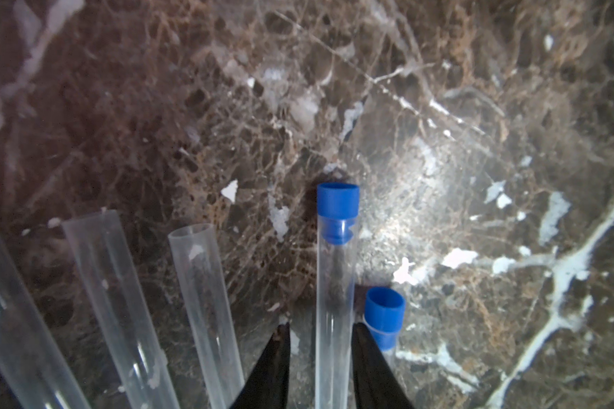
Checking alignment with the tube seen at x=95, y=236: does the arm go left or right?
To reach the tube seen at x=95, y=236, the hand has to go left.

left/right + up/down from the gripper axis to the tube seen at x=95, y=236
To center the tube seen at x=95, y=236 on the tool axis, the gripper moves 3.5 inches left and 1.4 inches up.

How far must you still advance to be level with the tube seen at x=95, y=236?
Along the gripper's pointing direction, the tube seen at x=95, y=236 lies ahead of the fingertips by 0.6 inches.

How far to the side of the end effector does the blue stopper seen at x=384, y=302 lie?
Lining my fingers up with the blue stopper seen at x=384, y=302 takes a sideways move of 1.0 inches right.

